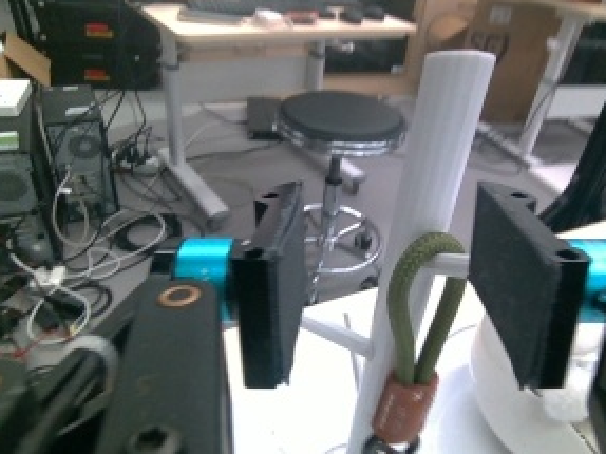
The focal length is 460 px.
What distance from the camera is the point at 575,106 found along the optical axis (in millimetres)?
2102

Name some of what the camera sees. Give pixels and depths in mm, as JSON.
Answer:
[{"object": "post", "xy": [442, 144], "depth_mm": 134}]

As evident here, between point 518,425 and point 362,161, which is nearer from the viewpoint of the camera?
point 518,425

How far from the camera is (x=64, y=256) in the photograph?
141.9 cm

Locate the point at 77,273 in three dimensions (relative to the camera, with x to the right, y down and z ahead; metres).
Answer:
(-0.633, 0.131, 1.367)

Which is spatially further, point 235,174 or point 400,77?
point 400,77

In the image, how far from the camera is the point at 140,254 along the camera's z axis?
1.447m

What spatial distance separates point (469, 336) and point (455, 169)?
0.263m

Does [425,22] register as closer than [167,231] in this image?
No

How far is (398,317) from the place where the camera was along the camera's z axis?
149mm

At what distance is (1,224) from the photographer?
1.275 meters

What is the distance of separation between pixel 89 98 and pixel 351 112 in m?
0.914

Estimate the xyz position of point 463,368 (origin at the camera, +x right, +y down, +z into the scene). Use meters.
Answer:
(0.121, 0.106, 0.335)

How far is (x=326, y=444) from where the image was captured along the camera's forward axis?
0.966 ft

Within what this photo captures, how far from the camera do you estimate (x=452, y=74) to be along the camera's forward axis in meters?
0.124

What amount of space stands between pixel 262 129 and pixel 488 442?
2037 millimetres

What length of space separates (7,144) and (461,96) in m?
1.340

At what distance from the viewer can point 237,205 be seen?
5.619 feet
